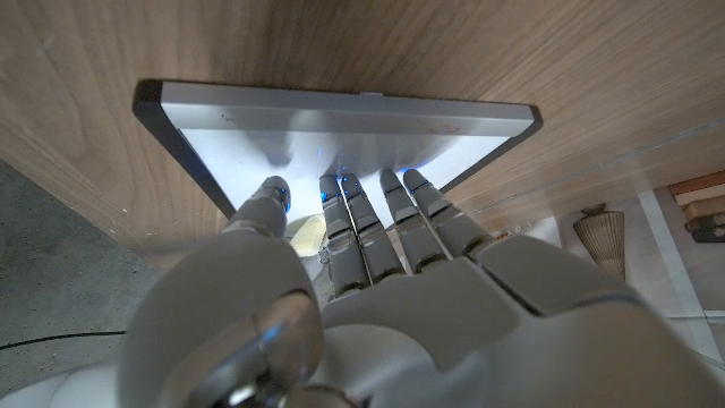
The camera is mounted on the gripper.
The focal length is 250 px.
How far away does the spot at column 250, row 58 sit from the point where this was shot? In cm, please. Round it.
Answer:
10 centimeters.
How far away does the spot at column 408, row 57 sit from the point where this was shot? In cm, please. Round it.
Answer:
11 centimeters.
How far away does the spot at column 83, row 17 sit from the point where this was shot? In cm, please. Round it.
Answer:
8 centimeters.
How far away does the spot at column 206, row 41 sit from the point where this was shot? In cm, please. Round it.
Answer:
10 centimeters.
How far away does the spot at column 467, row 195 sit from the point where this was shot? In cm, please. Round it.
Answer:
32 centimeters.
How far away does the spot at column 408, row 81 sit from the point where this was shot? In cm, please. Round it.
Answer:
13 centimeters.
